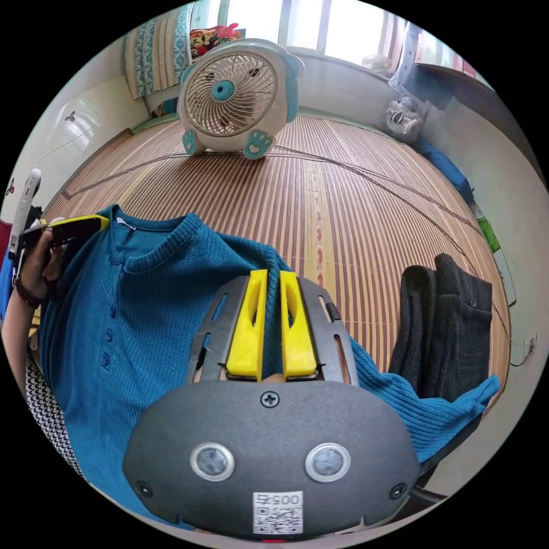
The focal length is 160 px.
Ranking the surface at (355, 140) and the surface at (217, 207) by depth, the farther comes out as the surface at (355, 140).
Going straight from the surface at (237, 370) to the surface at (175, 149) covers 0.536 metres.
The distance between the lens and the surface at (410, 280) is 0.160 metres.
Measured from the camera, the closer of the surface at (175, 149) and the surface at (275, 176) is the surface at (275, 176).
Measured from the camera, the surface at (166, 209) is 0.212 metres away.
The estimated depth of the surface at (237, 370) from the camera is 0.059 metres.
